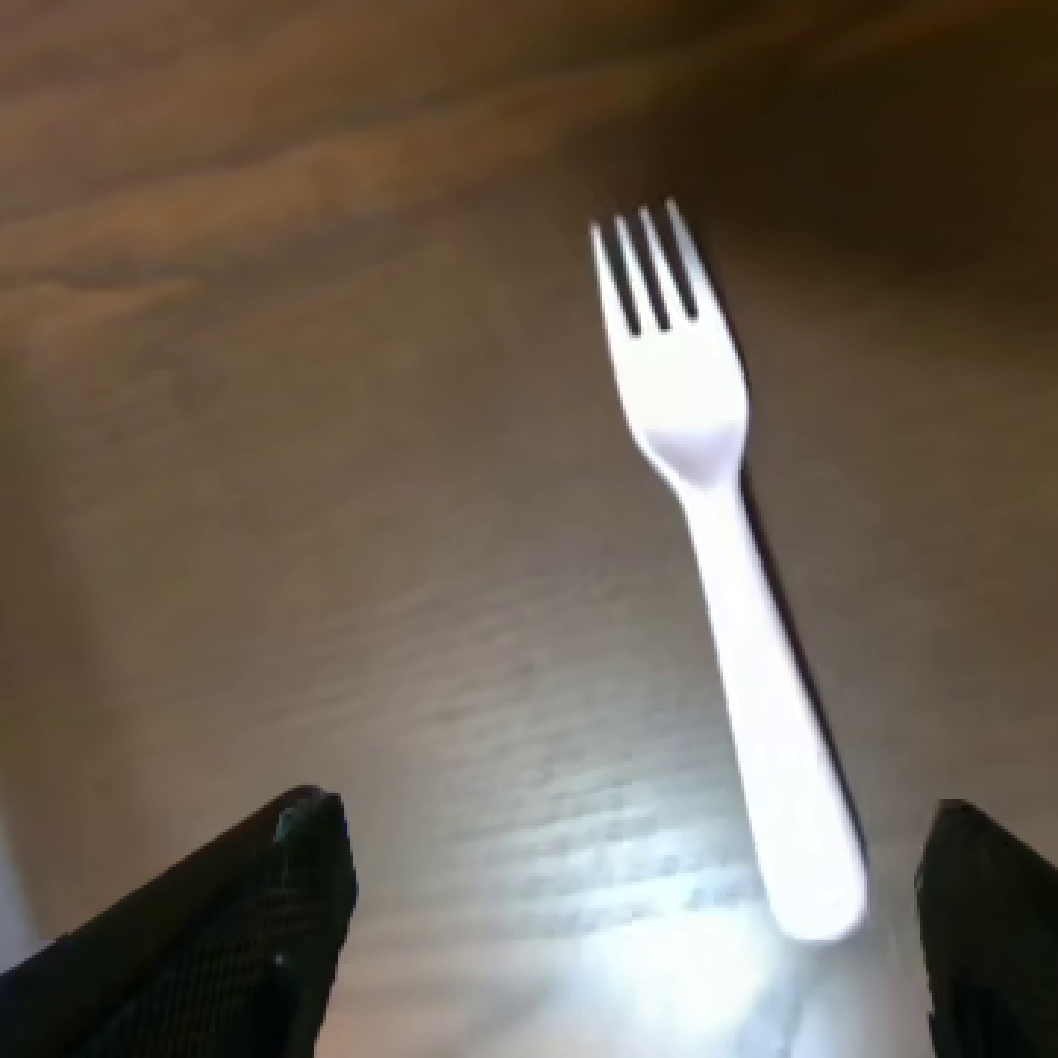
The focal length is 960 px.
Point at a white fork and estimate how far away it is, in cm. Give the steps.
Pixel: (718, 559)
Endpoints: (638, 211), (820, 941)
Apparent size = sqrt((820 - 638)^2 + (941 - 211)^2) = 752 px
Real size ≈ 16.8 cm
Depth = focal length * real size / apparent size = 960 * 16.8 / 752 = 21.4 cm
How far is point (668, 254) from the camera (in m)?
0.199
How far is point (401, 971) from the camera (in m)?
0.232
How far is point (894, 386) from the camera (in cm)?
19.8
